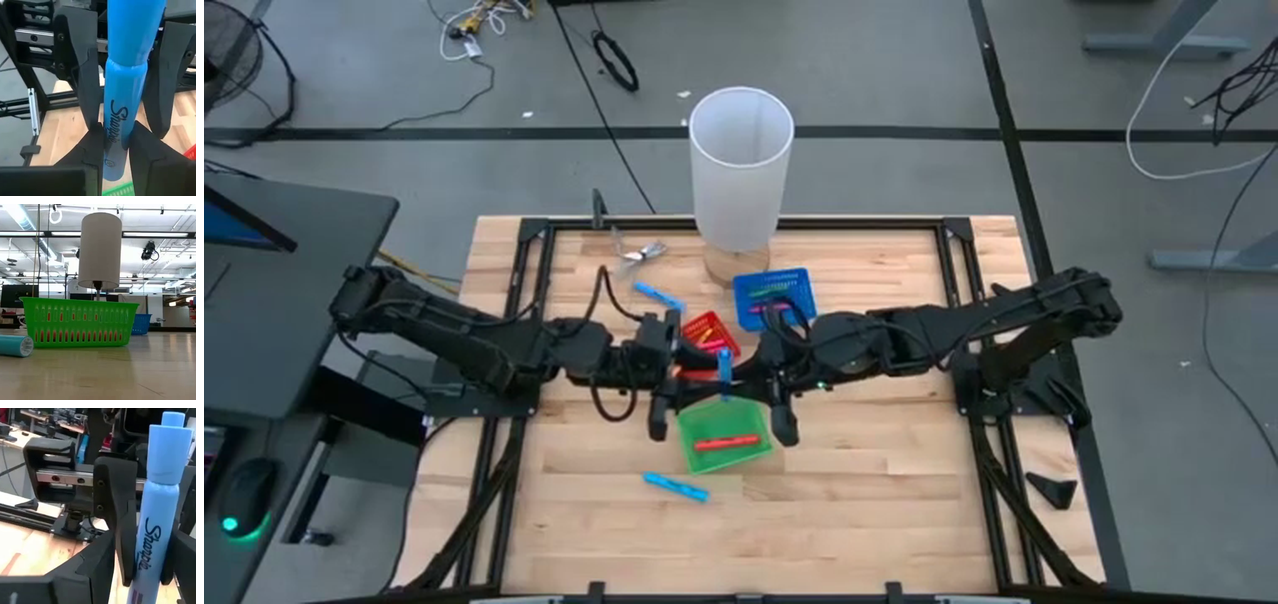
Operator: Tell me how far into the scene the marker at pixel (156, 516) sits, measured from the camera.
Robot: ~0.084 metres
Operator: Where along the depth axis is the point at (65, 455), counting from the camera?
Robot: ~0.154 metres
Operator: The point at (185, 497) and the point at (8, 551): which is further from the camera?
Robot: The point at (8, 551)
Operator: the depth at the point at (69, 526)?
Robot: ~0.643 metres
